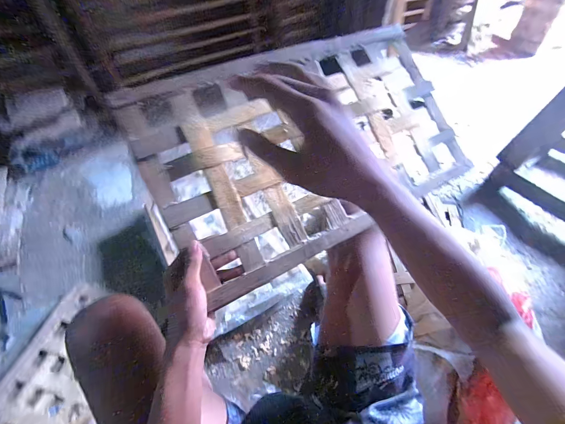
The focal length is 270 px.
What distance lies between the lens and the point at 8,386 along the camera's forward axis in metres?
0.726

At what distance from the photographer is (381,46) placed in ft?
1.624

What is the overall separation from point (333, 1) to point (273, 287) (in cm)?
129.5

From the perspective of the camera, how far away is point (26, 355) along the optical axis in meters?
0.764

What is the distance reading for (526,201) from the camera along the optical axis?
1088 mm

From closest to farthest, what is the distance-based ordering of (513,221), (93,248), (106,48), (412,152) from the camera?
(412,152)
(93,248)
(513,221)
(106,48)

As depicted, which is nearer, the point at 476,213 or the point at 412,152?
the point at 412,152

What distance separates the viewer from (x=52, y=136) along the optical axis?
1.183m

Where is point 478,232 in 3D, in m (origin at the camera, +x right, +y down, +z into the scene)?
(0.736, 0.075, 0.999)

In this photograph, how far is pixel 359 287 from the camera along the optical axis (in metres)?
0.444

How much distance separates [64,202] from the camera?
3.553ft

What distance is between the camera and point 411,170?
470 mm

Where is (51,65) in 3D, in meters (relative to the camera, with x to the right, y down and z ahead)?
(-0.982, -0.620, 1.131)

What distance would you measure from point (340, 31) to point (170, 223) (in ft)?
4.508

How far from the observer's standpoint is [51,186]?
1.125 meters

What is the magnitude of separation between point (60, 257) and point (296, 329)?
0.865m

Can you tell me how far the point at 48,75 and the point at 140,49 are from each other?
42.4 cm

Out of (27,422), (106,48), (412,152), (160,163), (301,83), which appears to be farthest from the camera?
(106,48)

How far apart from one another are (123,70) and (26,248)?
3.061 ft

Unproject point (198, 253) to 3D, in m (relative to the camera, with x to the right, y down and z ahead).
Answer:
(-0.110, 0.055, 0.351)

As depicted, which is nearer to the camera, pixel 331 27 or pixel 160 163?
pixel 160 163

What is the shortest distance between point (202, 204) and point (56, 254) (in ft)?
3.045

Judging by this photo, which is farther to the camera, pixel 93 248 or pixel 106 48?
pixel 106 48
